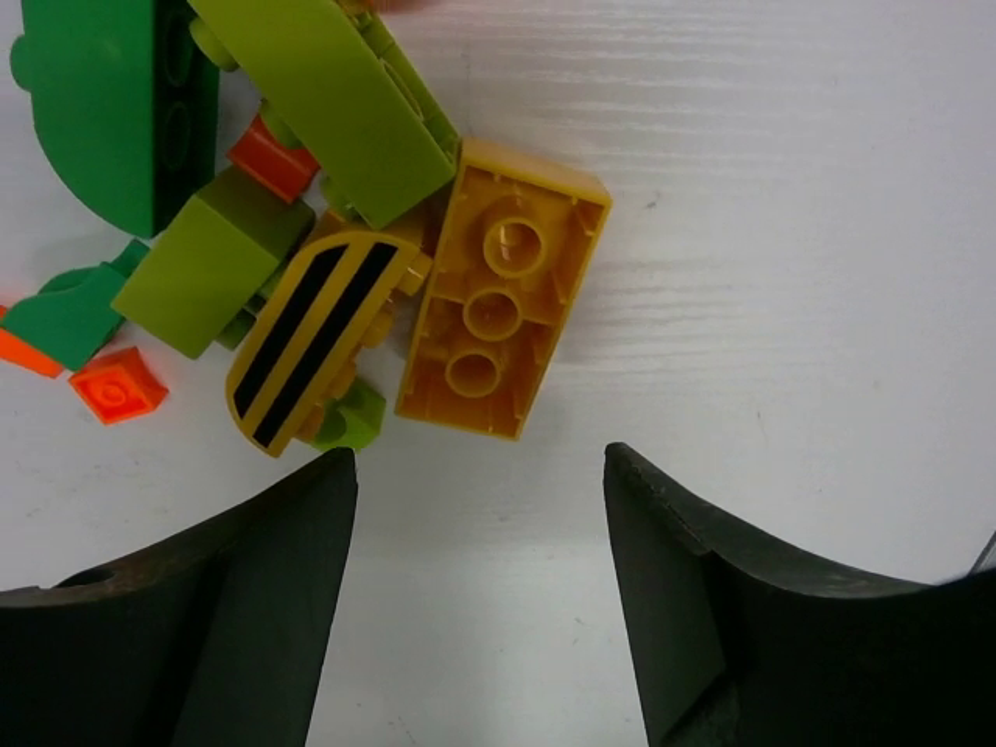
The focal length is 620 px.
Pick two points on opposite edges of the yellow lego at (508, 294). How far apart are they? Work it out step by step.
True span ≈ 3.1 cm
Edge pixels: (431, 275), (568, 310)
Span in pixels = √((568 - 431)² + (310 - 275)²) = 141 px
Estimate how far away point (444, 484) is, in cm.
19.2
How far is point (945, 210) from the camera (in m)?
0.15
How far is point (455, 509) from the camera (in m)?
0.20
